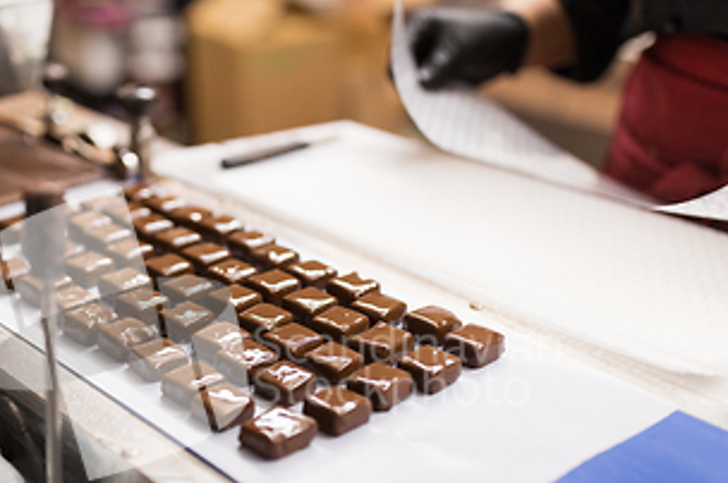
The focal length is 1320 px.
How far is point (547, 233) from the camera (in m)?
1.072
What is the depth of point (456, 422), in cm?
81.1
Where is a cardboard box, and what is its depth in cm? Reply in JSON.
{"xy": [259, 63], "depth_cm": 252.2}
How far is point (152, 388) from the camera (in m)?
0.842
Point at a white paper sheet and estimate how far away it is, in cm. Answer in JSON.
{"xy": [374, 465], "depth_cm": 77.1}
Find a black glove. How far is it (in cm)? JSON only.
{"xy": [465, 46], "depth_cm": 132.0}
